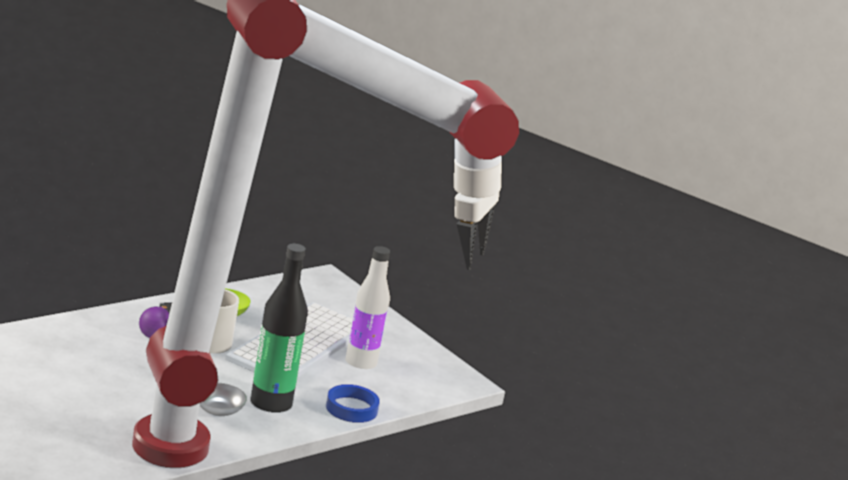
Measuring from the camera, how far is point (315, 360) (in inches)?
125.55

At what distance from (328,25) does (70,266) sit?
237.0cm

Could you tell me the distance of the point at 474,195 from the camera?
280.1cm

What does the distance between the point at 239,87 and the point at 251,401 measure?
2.229 feet

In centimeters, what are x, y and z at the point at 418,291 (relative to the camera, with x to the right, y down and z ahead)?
(-1.6, 14.8, 502.9)

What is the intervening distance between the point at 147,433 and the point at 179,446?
60 millimetres

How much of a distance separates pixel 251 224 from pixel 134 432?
8.027ft

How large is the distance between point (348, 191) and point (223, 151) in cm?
298.5

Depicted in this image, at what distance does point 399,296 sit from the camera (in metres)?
4.977

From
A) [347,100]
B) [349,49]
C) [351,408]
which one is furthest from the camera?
[347,100]

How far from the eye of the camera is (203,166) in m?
5.581

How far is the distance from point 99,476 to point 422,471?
4.907 feet

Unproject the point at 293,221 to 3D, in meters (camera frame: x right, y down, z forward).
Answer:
(-0.398, -0.056, 5.318)

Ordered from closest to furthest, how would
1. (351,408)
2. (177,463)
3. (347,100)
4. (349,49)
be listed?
(349,49) → (177,463) → (351,408) → (347,100)

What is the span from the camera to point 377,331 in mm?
3193

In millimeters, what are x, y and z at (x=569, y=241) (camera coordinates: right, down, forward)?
(463, 5, 5555)

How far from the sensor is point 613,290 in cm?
527.4

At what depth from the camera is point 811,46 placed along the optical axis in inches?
226.01

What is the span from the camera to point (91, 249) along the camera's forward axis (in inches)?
192.97

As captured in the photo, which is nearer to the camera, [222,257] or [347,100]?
[222,257]

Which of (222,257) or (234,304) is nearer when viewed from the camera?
(222,257)

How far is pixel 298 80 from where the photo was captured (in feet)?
21.246
